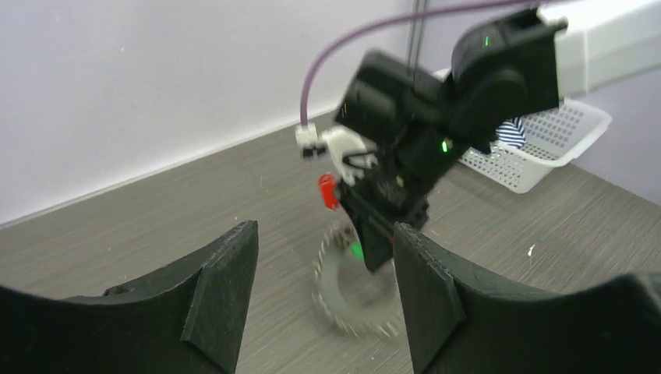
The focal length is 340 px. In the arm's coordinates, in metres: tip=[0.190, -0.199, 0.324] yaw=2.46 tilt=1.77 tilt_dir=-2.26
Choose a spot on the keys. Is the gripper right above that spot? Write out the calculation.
Keys: at (351, 296)
Spot straight below the gripper: below the picture
Gap right in the picture ≈ 0.032 m
Gap up in the picture ≈ 0.167 m
Picture right, in the arm's axes = (cos(yaw), sin(yaw)) = (cos(2.46), sin(2.46)) = (-0.777, 0.630)
Picture up, in the arm's axes = (-sin(yaw), cos(yaw)) = (-0.630, -0.777)
Move = gap right · picture right + gap up · picture up = 0.032 · (-0.777, 0.630) + 0.167 · (-0.630, -0.777) = (-0.130, -0.110) m
Target = tip + move = (0.190, -0.199) + (-0.130, -0.110) = (0.060, -0.309) m
Distance to move = √((-0.130)² + (-0.110)²) = 0.170 m
Lined up (within 0.02 m)? 0.170 ≥ 0.02, so no
